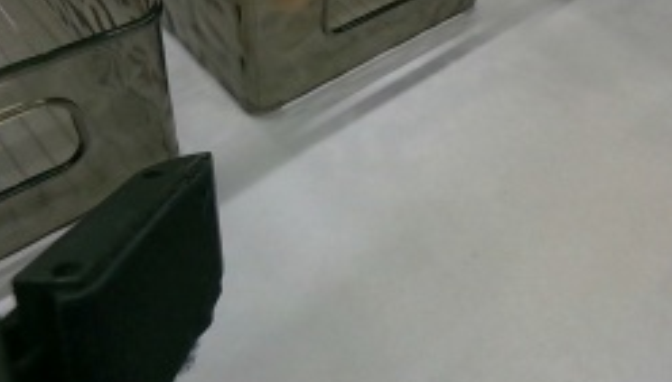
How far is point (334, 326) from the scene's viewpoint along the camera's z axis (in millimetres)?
208

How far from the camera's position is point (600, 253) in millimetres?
230

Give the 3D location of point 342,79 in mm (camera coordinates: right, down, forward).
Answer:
(4, -52, 275)

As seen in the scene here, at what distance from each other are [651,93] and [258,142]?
0.663 feet

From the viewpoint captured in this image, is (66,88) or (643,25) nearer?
(66,88)

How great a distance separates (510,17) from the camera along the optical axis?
0.314 m

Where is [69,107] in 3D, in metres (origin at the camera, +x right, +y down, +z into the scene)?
(-0.078, -0.025, 0.182)

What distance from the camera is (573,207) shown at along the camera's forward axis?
243mm

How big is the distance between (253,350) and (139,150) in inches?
3.17

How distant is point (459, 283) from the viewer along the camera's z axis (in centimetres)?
22.0

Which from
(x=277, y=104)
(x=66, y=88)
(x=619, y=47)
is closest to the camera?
(x=66, y=88)

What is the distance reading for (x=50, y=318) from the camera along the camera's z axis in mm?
64

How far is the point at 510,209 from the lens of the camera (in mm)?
240

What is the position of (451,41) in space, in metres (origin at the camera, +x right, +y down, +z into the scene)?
(0.060, -0.078, 0.298)

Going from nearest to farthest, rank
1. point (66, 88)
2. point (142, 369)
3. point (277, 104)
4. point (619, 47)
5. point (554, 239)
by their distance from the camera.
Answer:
point (142, 369), point (66, 88), point (554, 239), point (277, 104), point (619, 47)

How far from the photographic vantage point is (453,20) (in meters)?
0.307

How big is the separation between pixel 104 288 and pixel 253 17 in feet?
0.536

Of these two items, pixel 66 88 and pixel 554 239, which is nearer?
pixel 66 88

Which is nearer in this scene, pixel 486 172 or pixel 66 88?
pixel 66 88

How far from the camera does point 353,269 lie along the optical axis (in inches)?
8.66

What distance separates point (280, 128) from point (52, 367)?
195mm

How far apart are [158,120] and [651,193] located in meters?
0.208
